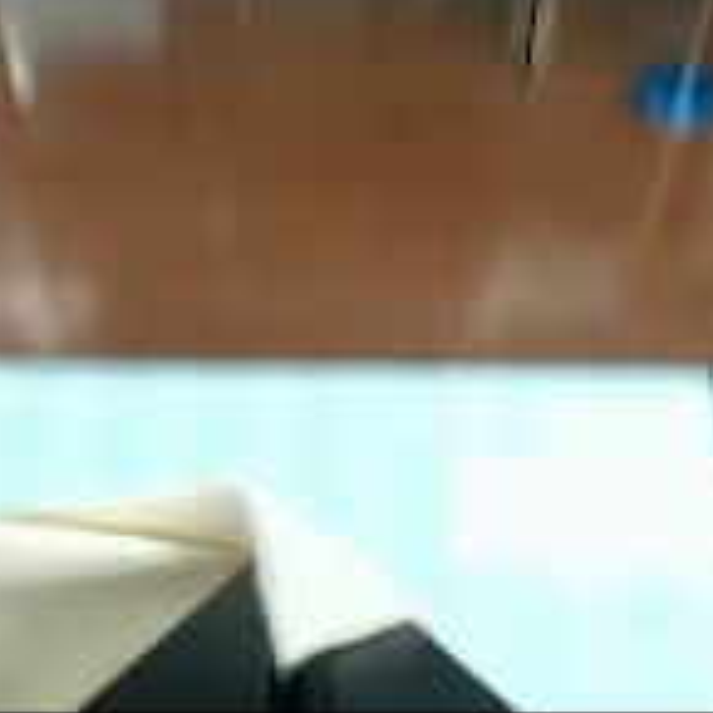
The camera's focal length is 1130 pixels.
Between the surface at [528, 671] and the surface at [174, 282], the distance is 47.6 cm.
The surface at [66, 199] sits 110.8 cm from the camera.
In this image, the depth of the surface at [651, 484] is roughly 88.4 cm.
